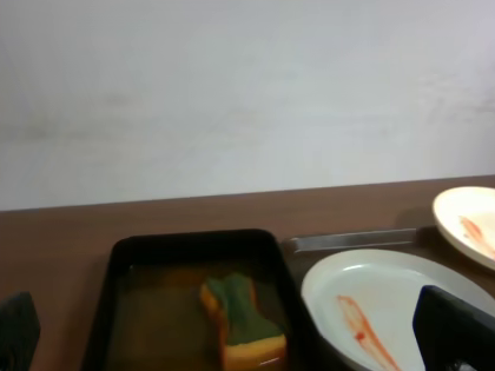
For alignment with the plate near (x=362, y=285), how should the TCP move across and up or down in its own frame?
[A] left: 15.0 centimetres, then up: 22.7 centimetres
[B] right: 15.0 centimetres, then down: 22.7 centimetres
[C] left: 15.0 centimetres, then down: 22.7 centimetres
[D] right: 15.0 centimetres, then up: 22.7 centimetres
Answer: B
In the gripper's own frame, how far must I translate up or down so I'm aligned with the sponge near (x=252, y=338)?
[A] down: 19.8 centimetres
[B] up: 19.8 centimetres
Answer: A
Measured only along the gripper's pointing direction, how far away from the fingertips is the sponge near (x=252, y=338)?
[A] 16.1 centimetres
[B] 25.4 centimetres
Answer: A
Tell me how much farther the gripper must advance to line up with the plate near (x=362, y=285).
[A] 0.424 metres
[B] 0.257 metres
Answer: B
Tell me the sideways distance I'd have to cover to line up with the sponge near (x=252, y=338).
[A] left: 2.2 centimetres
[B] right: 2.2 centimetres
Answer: B
